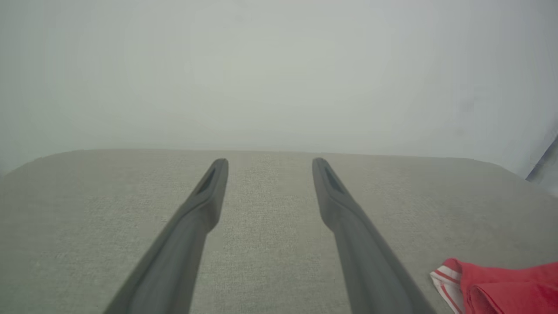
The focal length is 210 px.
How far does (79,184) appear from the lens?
0.31m

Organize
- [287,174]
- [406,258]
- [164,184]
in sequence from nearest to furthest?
[406,258], [164,184], [287,174]

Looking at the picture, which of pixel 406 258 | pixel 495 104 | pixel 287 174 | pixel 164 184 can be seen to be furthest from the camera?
pixel 495 104

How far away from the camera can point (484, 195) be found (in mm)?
375

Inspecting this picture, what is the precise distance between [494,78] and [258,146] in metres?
0.75

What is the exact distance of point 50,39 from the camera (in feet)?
1.50

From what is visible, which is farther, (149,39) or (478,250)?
(149,39)

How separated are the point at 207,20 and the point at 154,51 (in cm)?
14.4

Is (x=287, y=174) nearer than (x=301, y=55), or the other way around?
(x=287, y=174)

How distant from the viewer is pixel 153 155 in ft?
1.36

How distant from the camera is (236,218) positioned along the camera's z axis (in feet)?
0.91

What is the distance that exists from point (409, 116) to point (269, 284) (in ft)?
2.14

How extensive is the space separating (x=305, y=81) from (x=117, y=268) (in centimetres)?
52.2

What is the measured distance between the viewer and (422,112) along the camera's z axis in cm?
65.5

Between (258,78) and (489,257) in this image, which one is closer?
(489,257)

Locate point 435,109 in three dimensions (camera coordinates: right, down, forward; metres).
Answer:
(0.486, -0.121, 0.655)

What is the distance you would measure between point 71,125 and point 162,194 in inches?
18.40

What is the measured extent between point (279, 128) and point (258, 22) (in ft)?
0.89

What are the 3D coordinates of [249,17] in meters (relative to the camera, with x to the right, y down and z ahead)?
(-0.066, -0.300, 0.489)

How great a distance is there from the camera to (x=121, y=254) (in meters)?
0.22

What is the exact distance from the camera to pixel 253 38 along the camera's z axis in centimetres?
50.9

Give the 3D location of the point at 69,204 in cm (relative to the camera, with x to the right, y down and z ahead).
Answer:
(-27.5, 7.4, 27.3)

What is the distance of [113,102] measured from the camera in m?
0.53
